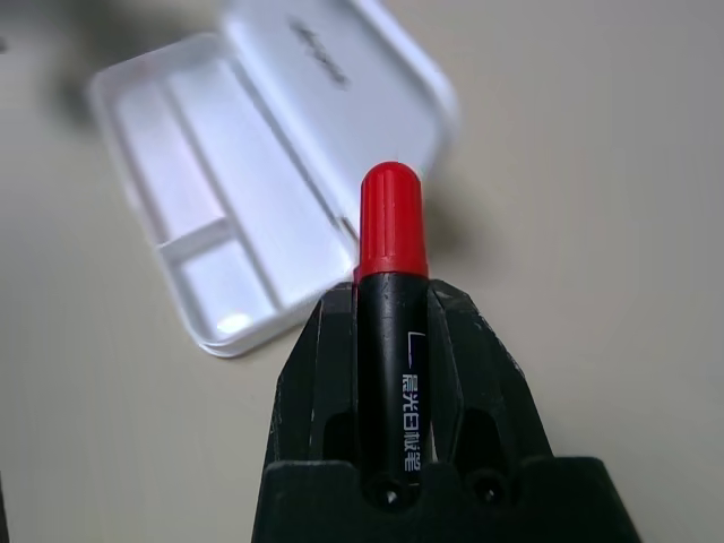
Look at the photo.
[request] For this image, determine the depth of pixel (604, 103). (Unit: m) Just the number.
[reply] 0.260
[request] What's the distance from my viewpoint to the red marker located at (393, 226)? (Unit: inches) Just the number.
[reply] 5.0
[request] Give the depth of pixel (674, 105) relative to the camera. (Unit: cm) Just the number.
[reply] 25.8
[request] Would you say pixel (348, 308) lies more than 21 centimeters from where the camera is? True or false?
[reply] False.
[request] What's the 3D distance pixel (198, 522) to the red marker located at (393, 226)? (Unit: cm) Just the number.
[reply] 14.0
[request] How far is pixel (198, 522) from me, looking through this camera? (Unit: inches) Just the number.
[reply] 6.7
